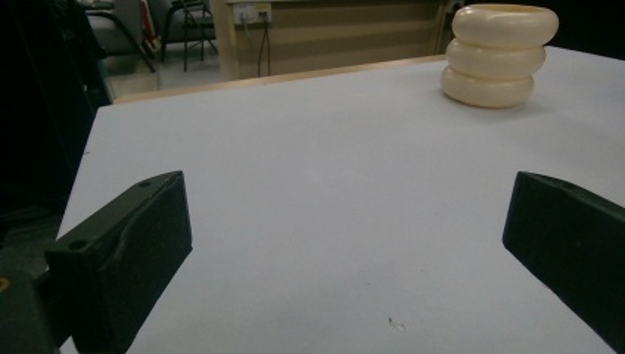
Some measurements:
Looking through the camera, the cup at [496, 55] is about 335 millimetres away.
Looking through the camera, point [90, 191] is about 239 millimetres away.
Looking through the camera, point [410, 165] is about 266 millimetres away.
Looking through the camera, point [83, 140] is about 1169 millimetres away.
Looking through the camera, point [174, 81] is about 2780 millimetres away.
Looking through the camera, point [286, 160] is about 276 millimetres away.
